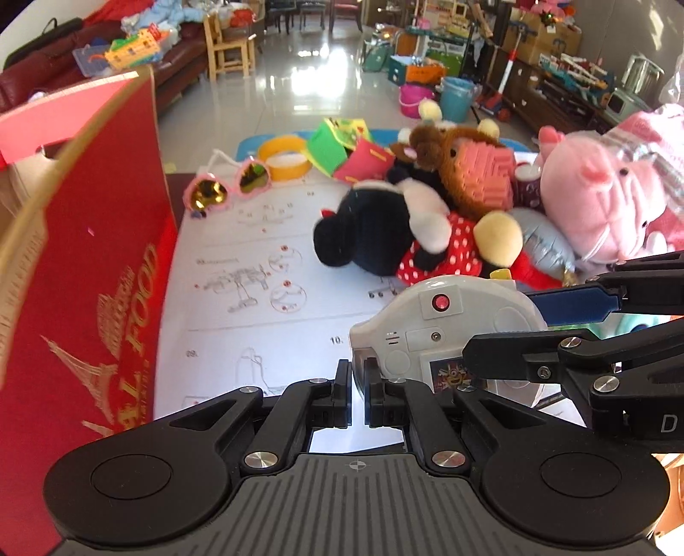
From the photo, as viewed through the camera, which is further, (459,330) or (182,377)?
(182,377)

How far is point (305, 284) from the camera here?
1.046 ft

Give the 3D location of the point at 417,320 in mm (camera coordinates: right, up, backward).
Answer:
(27, -13, -140)

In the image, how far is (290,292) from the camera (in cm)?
31.1

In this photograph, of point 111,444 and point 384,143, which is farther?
point 384,143

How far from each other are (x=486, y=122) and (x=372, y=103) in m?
1.645

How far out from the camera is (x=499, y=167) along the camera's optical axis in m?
0.321

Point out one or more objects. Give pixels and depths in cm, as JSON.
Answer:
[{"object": "Minnie plush", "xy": [410, 240], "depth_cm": 26.6}]

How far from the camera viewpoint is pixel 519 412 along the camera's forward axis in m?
0.075

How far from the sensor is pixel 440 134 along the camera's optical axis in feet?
1.011

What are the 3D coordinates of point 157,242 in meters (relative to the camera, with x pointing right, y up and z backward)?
(-0.221, 0.054, -0.305)

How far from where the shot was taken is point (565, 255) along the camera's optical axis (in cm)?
25.9

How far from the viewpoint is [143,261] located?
26.6 cm

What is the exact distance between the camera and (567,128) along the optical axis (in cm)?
131.6

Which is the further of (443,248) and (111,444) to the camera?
(443,248)

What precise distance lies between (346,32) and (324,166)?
451.7 cm

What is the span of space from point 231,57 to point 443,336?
9.370 ft

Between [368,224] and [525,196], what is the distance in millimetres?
198
